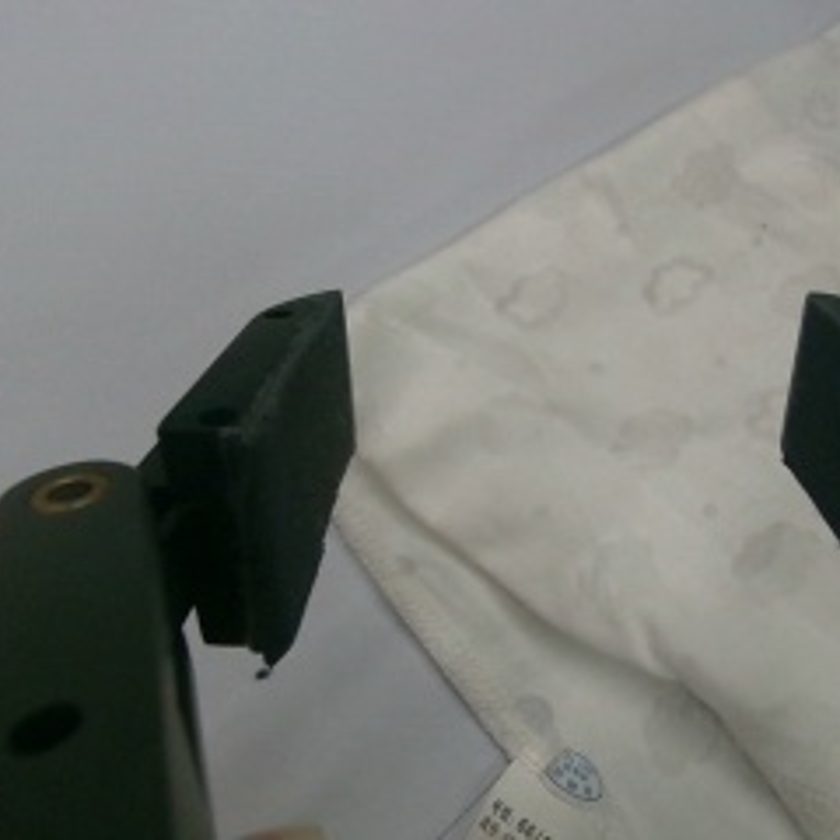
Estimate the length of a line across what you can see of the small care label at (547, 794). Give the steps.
True span ~ 2.2 cm
Edges: (488, 794), (603, 794)
Span in pixels = 603 - 488 = 115 px
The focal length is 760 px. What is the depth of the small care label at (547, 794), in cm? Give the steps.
Distance from the camera = focal length * true span / span in pixels = 760 * 2.2 / 115 = 14.5 cm
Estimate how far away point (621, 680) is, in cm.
15.5
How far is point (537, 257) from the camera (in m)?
0.20
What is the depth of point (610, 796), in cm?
14.5
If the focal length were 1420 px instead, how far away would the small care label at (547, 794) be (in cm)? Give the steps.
Distance from the camera = focal length * true span / span in pixels = 1420 * 2.2 / 115 = 27.2 cm
